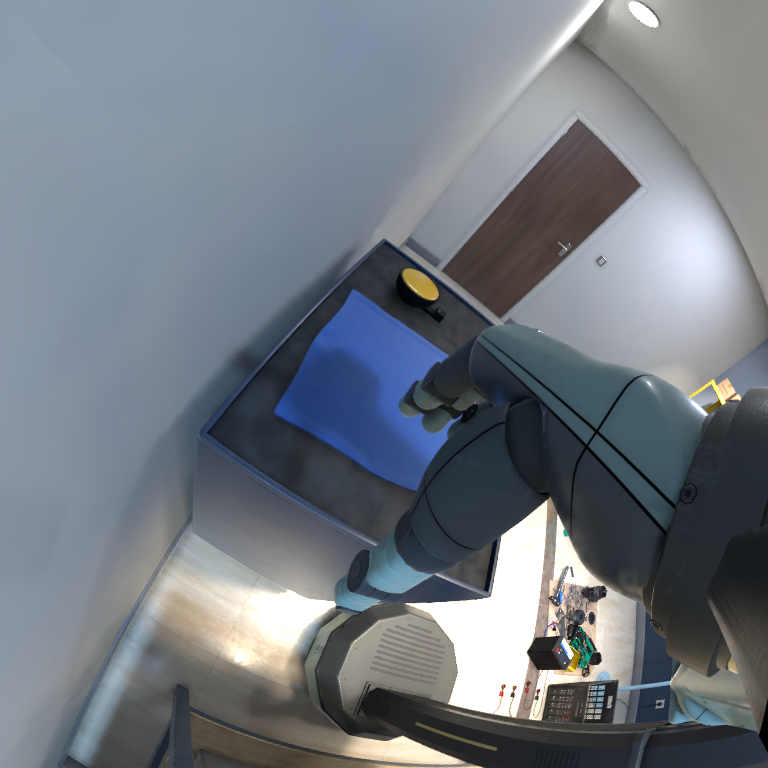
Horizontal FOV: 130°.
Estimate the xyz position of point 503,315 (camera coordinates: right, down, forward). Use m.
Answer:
(1.228, -0.704, 3.273)

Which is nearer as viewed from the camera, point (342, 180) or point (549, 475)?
point (549, 475)

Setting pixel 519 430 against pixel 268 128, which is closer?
pixel 519 430

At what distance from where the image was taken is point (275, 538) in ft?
1.70

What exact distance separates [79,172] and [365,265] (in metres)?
0.68

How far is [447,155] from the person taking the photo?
3.352 ft

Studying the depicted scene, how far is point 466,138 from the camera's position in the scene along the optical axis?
1101mm

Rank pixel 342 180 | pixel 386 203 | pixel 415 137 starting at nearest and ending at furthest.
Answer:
pixel 342 180 < pixel 415 137 < pixel 386 203

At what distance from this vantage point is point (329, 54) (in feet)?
0.45

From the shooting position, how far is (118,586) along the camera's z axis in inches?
17.00

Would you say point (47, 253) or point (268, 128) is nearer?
point (47, 253)

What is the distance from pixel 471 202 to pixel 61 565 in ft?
10.58

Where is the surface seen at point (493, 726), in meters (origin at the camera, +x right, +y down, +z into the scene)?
(0.230, 0.718, 0.417)

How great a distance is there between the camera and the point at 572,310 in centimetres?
295.0

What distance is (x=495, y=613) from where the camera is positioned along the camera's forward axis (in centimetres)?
145.6

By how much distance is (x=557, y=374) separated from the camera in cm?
8.5

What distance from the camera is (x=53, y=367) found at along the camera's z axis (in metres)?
0.11

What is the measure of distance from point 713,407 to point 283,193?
14.625ft

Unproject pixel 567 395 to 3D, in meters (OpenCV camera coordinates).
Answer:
(0.046, 0.003, 0.077)

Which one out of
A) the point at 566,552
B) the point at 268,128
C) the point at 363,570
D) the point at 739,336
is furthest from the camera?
the point at 739,336

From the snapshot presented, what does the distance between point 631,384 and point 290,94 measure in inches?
8.91

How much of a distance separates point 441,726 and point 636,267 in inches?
137.76

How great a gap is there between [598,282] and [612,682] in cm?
329.9
